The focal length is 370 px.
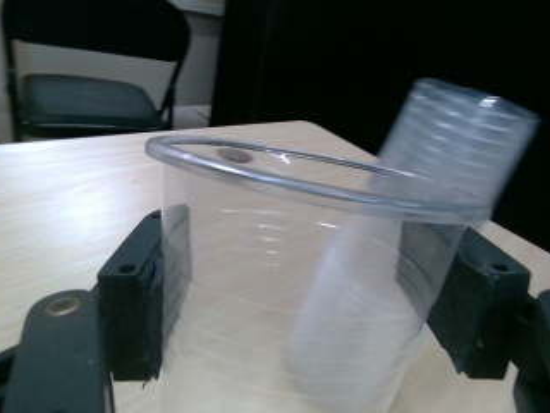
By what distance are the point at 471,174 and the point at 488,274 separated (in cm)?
9.6

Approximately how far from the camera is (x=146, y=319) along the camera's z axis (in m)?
0.07

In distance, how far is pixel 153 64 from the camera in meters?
1.51

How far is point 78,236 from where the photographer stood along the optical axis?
0.952 feet

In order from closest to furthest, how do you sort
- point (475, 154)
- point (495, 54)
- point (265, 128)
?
point (475, 154), point (265, 128), point (495, 54)

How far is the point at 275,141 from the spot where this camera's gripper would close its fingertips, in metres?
0.47

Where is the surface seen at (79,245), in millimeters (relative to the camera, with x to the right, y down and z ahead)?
(-152, 30, 282)

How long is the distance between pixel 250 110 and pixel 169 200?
1547 mm

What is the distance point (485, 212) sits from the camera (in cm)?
6.7

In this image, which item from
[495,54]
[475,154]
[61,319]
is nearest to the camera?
[61,319]

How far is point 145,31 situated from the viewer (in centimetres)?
97.1

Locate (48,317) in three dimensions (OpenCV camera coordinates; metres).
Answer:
(-0.037, 0.018, 0.060)

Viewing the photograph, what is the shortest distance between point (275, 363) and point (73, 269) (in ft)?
0.80

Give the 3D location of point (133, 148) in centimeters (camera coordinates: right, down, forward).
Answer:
(-16.9, -6.9, 43.8)

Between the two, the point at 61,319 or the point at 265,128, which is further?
the point at 265,128

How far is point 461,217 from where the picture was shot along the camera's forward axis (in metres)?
0.06

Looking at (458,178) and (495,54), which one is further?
(495,54)

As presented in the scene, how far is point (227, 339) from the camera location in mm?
67

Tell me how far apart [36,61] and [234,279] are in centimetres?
154.5

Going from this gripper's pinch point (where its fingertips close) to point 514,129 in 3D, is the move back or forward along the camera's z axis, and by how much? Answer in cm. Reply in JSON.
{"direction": "forward", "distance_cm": 3.7}

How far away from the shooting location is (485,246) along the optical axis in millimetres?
81

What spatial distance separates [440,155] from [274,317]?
0.399 feet

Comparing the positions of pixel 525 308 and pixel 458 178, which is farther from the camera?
pixel 458 178

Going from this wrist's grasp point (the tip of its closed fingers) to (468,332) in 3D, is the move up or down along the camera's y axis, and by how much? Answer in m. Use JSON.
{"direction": "down", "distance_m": 0.018}

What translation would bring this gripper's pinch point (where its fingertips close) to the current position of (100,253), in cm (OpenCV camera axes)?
(-13.9, 2.9, 16.7)

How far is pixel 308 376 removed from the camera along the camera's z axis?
2.66 inches

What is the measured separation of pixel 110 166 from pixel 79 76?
3.627ft
